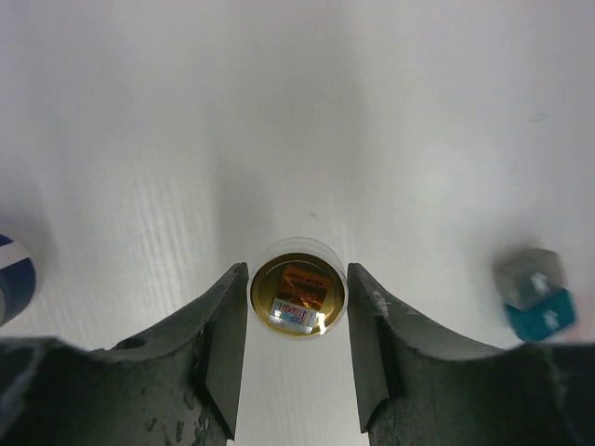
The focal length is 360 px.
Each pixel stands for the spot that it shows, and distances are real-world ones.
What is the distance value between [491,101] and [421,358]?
0.23 meters

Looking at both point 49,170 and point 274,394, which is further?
point 274,394

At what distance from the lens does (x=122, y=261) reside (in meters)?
0.20

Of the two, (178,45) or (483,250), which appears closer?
(178,45)

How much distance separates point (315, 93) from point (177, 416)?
0.602 feet

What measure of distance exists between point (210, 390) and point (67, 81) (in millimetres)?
181

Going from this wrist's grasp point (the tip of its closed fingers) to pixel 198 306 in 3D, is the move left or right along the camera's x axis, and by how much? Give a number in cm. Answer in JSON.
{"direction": "left", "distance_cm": 2.6}

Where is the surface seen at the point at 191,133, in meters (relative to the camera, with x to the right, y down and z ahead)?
(-0.061, -0.049, 0.197)

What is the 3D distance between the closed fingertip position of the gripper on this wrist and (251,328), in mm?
89

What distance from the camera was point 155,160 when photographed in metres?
0.20

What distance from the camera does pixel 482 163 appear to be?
0.772 feet

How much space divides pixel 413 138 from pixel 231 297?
164mm

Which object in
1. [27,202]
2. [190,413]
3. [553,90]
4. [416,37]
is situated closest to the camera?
[190,413]

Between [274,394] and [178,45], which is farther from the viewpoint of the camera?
[274,394]

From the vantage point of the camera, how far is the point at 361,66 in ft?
0.69

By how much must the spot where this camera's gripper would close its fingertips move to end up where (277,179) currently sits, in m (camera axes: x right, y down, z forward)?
(-0.013, -0.044, 0.061)

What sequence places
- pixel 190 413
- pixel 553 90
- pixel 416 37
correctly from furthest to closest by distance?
pixel 553 90, pixel 416 37, pixel 190 413

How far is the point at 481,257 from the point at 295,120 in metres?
0.15

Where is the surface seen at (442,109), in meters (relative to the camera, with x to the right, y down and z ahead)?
(0.086, -0.070, 0.224)

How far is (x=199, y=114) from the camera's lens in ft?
0.65

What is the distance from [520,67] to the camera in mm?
231

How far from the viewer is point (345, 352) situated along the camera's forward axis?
23.5 centimetres

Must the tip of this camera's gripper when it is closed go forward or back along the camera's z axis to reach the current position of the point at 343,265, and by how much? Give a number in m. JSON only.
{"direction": "forward", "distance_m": 0.077}

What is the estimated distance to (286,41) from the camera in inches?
7.90

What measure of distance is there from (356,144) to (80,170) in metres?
0.15

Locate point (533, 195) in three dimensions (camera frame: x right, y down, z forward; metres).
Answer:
(0.158, -0.018, 0.247)

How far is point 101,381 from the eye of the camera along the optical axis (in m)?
0.04
